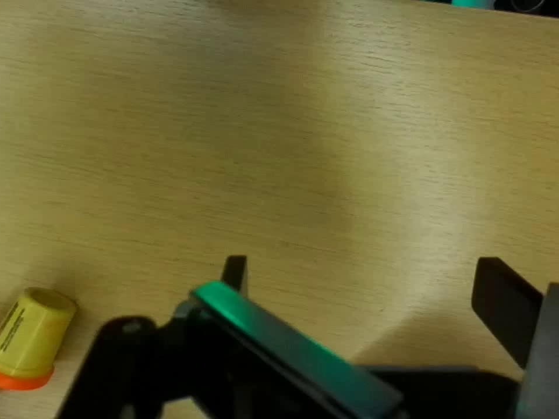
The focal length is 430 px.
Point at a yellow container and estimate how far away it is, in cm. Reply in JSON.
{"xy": [14, 359], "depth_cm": 27.8}
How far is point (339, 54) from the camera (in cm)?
29.3
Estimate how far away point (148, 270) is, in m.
0.317
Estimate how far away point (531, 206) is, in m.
0.295
